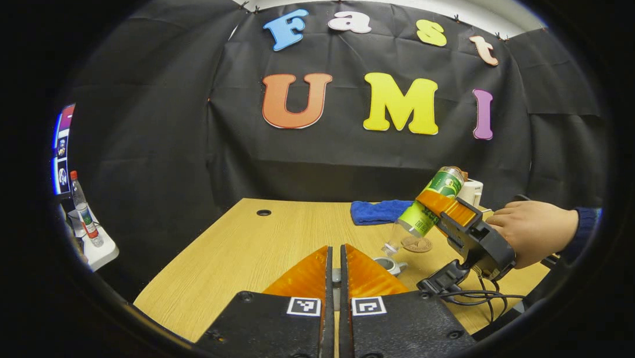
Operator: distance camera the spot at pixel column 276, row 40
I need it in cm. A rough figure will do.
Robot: Around 71 centimetres.
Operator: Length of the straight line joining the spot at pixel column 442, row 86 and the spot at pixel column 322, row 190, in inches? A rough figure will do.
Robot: 31 inches
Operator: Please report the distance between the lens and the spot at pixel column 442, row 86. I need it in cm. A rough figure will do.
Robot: It's roughly 63 centimetres from the lens.
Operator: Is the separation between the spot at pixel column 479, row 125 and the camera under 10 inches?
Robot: no
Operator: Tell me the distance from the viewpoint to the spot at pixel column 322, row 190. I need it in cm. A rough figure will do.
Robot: About 77 centimetres.
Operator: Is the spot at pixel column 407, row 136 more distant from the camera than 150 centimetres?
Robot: no
